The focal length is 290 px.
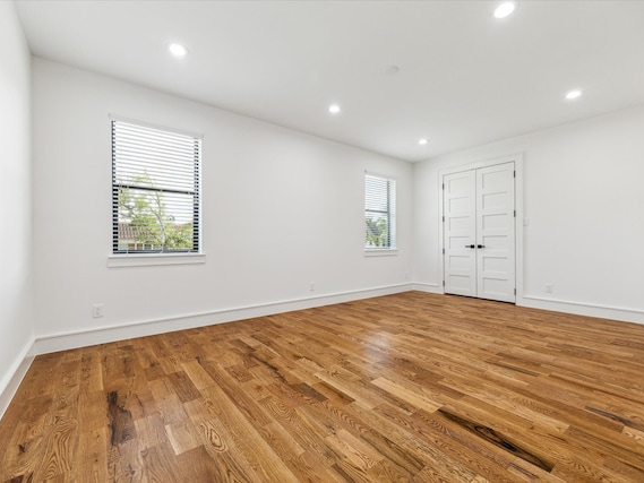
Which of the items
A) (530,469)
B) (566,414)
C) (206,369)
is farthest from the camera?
(206,369)

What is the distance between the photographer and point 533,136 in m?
4.61

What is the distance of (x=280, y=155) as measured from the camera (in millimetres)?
4329

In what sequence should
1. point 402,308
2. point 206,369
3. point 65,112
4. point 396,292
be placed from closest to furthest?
point 206,369
point 65,112
point 402,308
point 396,292

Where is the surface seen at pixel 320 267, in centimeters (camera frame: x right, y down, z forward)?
(-2, 44, 479)

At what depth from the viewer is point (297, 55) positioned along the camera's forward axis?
2.72 m

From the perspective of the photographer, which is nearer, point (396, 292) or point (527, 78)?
point (527, 78)

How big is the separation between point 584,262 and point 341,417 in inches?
176

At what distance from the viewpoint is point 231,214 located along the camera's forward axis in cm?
383

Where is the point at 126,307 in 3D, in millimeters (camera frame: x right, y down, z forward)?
(-2085, 702, 3081)

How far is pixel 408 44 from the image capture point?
2.55 m

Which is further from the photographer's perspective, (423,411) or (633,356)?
(633,356)

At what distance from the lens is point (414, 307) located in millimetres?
4670

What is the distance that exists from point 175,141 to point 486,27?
3.33 meters

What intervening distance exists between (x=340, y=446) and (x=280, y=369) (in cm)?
99

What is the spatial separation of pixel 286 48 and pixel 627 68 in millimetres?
3422

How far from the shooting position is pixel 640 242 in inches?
145

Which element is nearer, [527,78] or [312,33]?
[312,33]

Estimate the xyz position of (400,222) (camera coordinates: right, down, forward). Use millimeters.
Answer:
(1670, -407, 6142)

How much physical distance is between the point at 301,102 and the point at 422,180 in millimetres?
3582

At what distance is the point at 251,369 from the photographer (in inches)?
91.7

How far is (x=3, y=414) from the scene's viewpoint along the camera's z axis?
1.71 m

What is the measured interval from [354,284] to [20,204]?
4.36m
